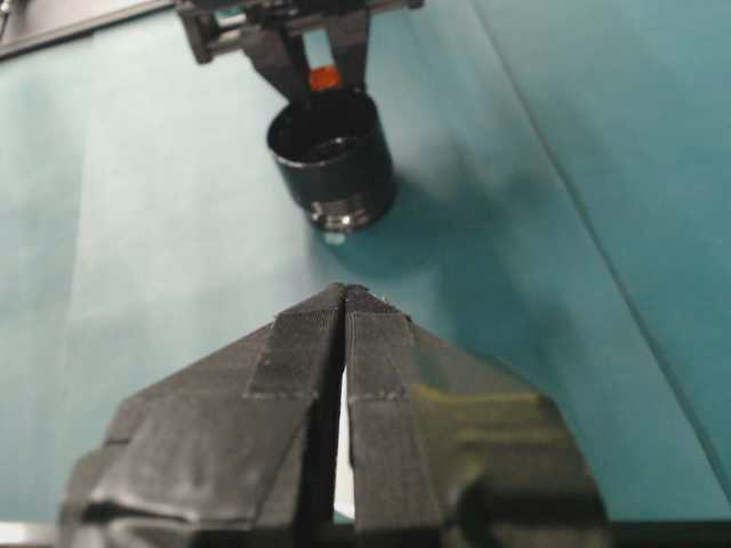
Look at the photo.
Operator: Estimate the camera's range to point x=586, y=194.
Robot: It's about 45.7 centimeters away.
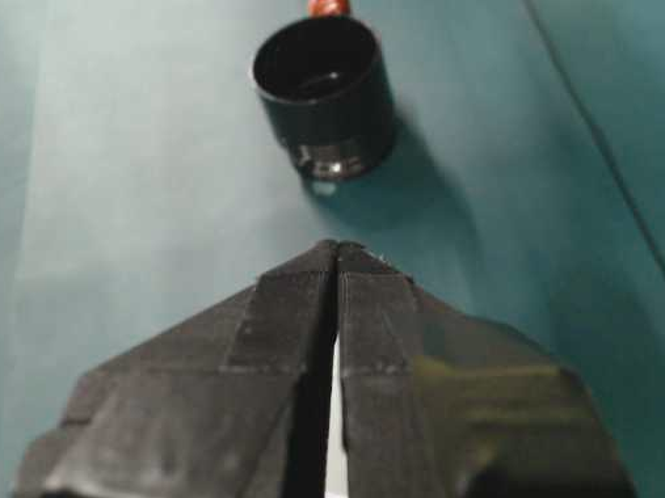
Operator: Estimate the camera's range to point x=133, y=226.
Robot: It's about 49.6 centimeters away.
